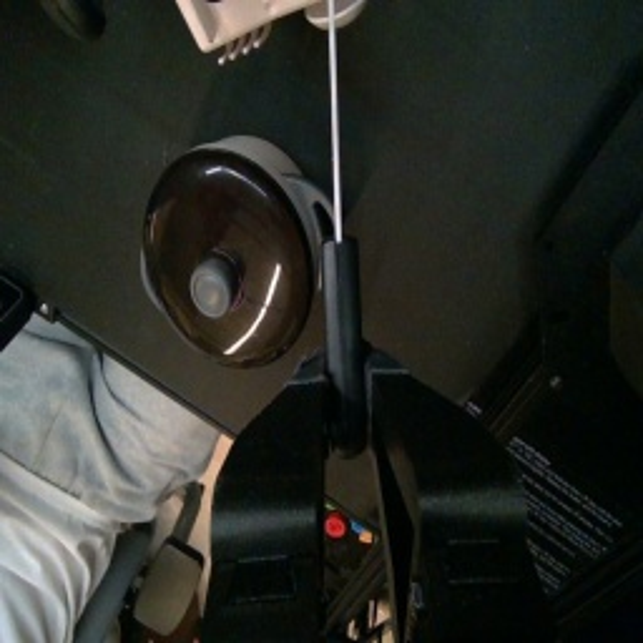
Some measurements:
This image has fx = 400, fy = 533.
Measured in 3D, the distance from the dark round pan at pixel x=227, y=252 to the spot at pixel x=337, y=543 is 54.9 cm.
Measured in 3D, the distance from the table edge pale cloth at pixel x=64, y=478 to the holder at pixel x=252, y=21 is 69.6 cm.
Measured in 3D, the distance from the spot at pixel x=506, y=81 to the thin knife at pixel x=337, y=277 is 18.2 cm.
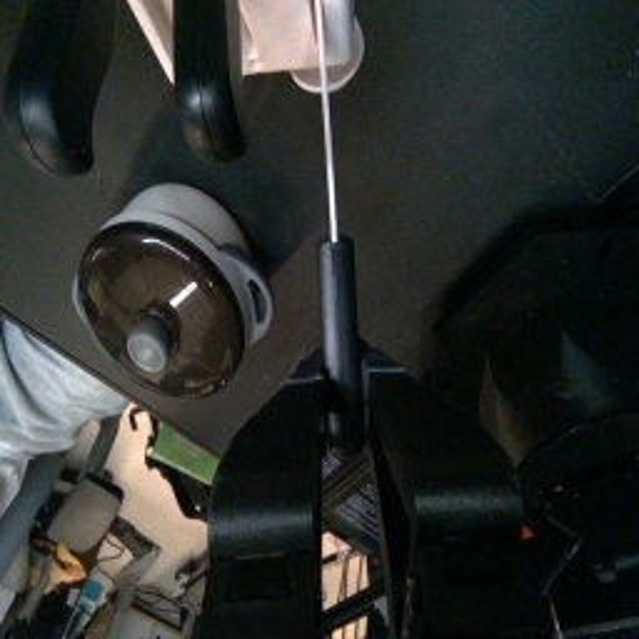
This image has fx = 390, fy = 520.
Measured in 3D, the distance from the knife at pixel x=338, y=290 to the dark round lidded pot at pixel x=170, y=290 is 16.2 cm.
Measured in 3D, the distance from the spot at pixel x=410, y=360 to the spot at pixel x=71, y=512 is 70.3 cm.
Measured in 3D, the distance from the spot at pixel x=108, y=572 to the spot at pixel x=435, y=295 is 256.2 cm.
